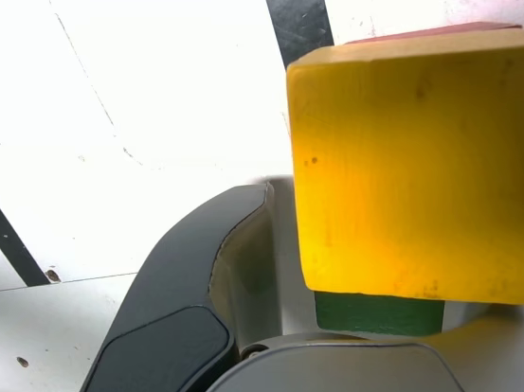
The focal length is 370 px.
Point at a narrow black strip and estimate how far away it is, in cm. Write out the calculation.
Location: (300, 18)
Edge pixels: (274, 31), (328, 16)
Size in pixels = √((328 - 274)² + (31 - 16)²) = 56 px
Actual size ≈ 1.8 cm
Distance from the camera = focal length · actual size / size in pixels = 370 · 1.8 / 56 = 11.9 cm
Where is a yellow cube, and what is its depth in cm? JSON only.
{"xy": [435, 141], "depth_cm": 5.3}
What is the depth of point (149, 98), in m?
0.147
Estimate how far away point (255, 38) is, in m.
0.127
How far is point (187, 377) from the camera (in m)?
0.061
